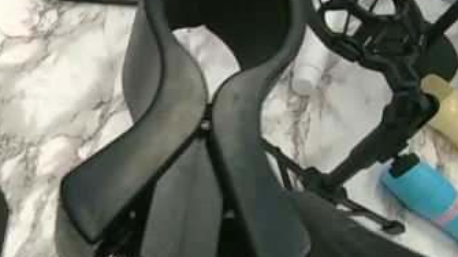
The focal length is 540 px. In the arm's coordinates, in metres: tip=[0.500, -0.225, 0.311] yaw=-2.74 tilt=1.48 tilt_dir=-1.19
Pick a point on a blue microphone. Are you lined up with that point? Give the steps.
Blue microphone: at (416, 183)
Where the gripper would land if lowered straight down: (148, 206)
Error right in the picture ≈ 0.305 m
Error up in the picture ≈ 0.182 m
Picture right, in the arm's axes = (cos(yaw), sin(yaw)) = (cos(-2.74), sin(-2.74)) = (-0.920, -0.391)
Picture up, in the arm's axes = (-sin(yaw), cos(yaw)) = (0.391, -0.920)
Move = error right × picture right + error up × picture up = 0.305 × (-0.920, -0.391) + 0.182 × (0.391, -0.920) = (-0.209, -0.287) m
New position = tip + move = (0.500, -0.225) + (-0.209, -0.287) = (0.291, -0.512) m
Length of the move = √((-0.209)² + (-0.287)²) = 0.355 m
Lined up (within 0.02 m)? 0.355 ≥ 0.02, so no
